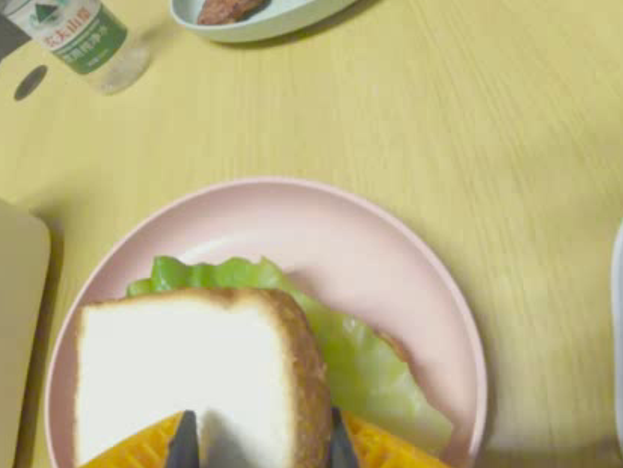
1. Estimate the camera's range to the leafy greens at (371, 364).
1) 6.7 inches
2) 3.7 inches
1
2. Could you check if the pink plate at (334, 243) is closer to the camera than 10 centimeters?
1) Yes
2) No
2
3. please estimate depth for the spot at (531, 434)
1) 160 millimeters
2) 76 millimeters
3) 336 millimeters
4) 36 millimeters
1
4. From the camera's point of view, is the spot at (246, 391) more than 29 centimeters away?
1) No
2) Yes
1
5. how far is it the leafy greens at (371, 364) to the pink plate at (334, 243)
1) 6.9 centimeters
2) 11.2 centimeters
1
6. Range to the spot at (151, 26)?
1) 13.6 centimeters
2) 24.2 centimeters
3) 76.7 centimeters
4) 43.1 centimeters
4
